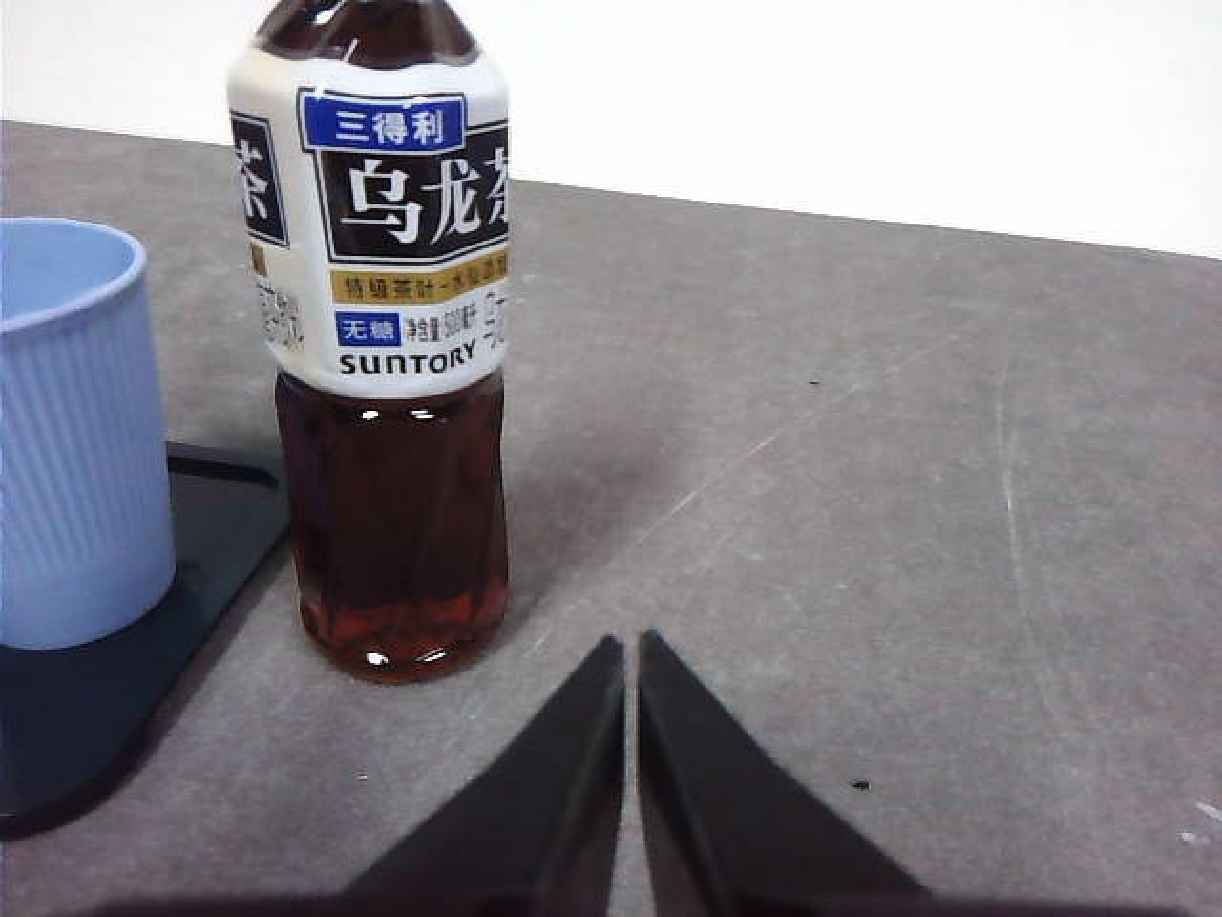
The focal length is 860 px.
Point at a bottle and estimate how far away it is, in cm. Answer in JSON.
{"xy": [367, 104], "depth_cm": 17.0}
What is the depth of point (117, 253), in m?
0.25
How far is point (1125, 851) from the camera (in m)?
0.23
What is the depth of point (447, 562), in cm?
24.2
